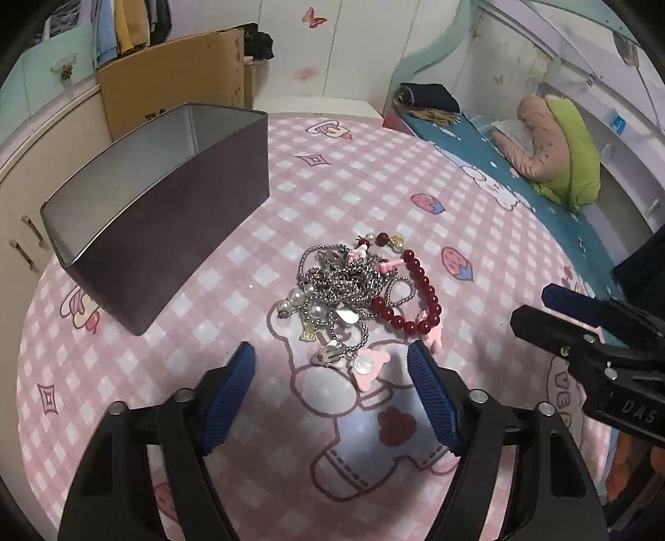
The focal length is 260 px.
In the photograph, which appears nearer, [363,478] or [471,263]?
[363,478]

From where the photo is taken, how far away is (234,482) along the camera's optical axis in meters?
0.085

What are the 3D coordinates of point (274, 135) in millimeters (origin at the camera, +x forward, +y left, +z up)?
(247, 67, 158)

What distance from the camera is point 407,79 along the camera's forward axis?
1.114 m

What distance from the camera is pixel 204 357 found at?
117mm

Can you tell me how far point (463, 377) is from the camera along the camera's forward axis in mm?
130

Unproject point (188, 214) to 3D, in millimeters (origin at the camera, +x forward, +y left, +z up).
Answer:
(117, 77, 34)

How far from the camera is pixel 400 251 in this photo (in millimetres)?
174

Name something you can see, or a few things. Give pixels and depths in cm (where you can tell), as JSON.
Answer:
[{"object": "dark red bead bracelet", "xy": [424, 281]}, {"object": "grey metal tin", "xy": [166, 208], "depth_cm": 10.0}]

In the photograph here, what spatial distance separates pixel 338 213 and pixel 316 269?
58 mm

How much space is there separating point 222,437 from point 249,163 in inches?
5.82

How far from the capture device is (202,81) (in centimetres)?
49.7

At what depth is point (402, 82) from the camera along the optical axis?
3.709ft

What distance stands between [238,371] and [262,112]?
5.90 inches

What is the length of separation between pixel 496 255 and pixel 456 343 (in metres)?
0.103

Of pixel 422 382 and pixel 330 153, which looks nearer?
pixel 422 382

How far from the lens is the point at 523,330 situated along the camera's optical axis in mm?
108
